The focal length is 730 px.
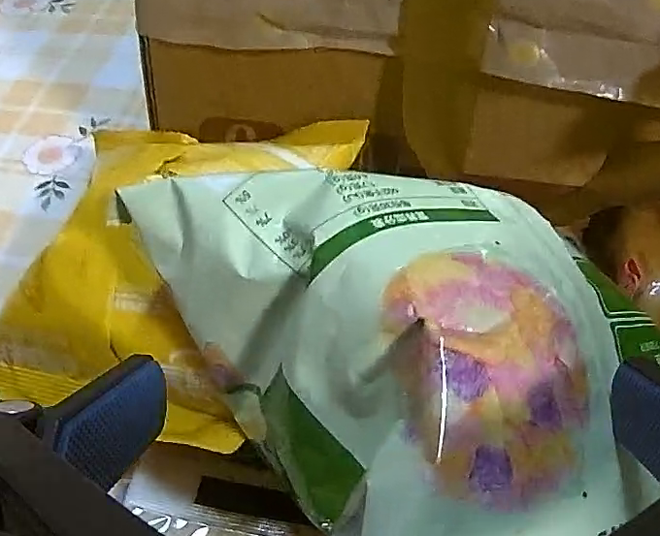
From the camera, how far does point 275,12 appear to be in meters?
0.238

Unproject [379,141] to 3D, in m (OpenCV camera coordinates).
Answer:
(0.019, -0.049, 0.275)

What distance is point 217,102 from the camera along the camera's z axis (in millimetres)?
270

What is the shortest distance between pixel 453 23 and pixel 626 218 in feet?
0.332

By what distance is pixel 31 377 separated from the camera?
0.229 meters

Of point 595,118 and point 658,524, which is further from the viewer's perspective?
point 595,118

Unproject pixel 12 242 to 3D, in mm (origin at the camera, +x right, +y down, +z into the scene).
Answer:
(-140, -9, 297)

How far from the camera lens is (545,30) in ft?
0.738

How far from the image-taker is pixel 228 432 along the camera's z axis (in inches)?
7.91

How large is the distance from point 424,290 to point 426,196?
0.033 m

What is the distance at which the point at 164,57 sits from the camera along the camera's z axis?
257mm

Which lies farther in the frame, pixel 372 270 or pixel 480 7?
pixel 480 7

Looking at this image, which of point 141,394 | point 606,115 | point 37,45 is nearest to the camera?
point 141,394

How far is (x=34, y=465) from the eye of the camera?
0.083 m

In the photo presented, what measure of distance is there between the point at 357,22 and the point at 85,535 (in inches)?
8.02

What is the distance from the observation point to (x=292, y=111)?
27.0 centimetres

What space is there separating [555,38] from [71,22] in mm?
317

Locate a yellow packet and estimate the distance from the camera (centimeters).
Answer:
(82,293), 21.0 centimeters

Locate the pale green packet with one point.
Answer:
[403, 361]
